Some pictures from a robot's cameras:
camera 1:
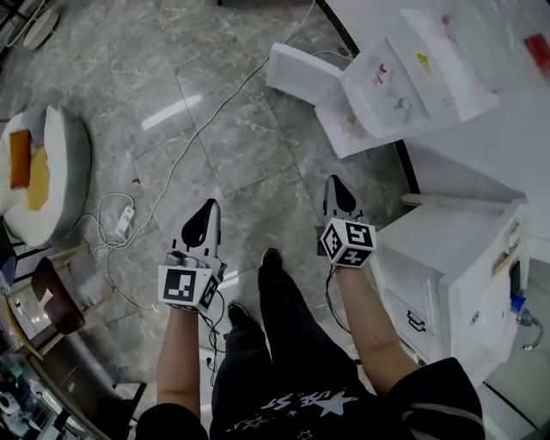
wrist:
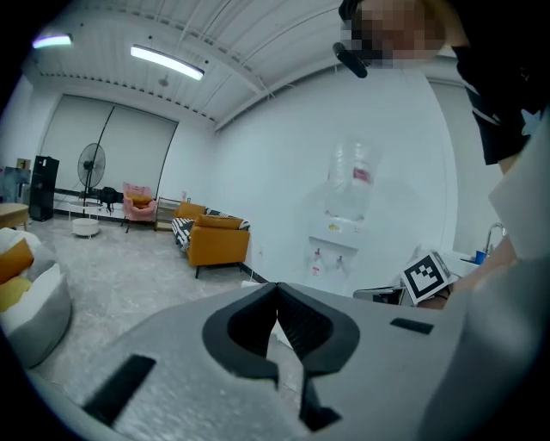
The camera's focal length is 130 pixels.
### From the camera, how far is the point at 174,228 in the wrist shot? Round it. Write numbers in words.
one hundred eighty-nine centimetres

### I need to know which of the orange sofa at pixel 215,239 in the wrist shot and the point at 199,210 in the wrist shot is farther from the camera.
the point at 199,210 in the wrist shot

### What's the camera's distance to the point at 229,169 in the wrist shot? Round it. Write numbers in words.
two hundred twenty-one centimetres

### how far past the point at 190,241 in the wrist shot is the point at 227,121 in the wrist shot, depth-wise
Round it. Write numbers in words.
one hundred forty-seven centimetres

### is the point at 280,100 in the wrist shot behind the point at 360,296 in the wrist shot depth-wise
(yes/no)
yes

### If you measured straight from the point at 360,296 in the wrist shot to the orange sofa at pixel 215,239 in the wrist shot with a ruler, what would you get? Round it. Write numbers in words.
one hundred thirty-three centimetres

